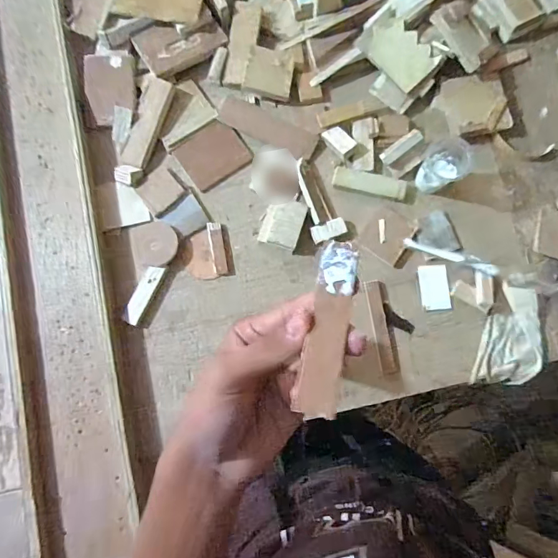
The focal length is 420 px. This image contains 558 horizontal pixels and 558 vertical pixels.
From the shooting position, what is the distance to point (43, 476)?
62.7cm

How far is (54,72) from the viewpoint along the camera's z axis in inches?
30.13

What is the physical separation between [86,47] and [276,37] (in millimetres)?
337

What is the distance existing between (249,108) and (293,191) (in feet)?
0.581

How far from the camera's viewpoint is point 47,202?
2.325 feet

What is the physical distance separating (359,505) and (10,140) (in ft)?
2.534

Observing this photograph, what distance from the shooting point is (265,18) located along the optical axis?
77.1 centimetres

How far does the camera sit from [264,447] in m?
0.267

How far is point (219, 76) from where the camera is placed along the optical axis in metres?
0.748

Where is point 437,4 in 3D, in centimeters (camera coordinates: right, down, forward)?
(27.6, -47.7, 72.7)

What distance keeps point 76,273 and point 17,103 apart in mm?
329

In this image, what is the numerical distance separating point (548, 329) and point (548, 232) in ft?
0.537

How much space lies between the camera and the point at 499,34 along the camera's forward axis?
2.558 ft

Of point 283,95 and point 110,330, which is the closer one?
point 110,330

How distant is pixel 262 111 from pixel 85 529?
2.418 ft

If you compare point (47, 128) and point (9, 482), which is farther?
point (47, 128)

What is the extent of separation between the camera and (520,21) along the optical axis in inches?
30.39

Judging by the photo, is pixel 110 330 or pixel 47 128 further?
pixel 47 128

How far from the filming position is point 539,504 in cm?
62.7

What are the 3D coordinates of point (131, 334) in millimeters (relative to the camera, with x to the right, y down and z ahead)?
(-232, 88, 664)

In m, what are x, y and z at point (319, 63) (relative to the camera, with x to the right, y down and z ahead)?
(0.075, -0.397, 0.772)
